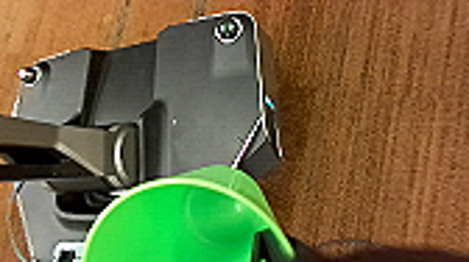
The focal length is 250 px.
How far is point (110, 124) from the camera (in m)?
0.524
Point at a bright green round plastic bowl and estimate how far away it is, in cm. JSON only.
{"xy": [188, 199], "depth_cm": 18.1}
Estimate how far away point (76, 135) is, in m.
0.382
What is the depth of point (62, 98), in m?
0.565
